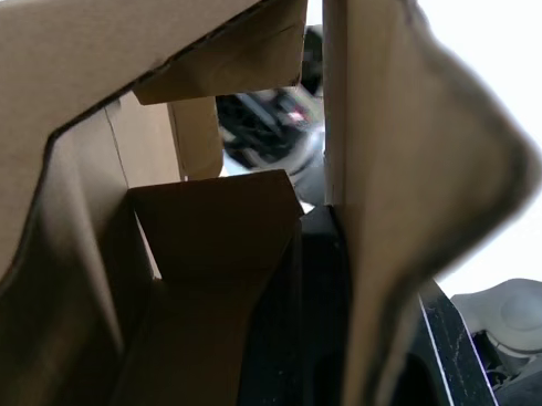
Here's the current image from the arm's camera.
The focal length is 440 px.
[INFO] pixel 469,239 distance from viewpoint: 5.1 cm
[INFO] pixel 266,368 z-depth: 6.4 cm
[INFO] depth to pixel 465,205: 5.0 cm
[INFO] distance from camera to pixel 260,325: 6.7 cm
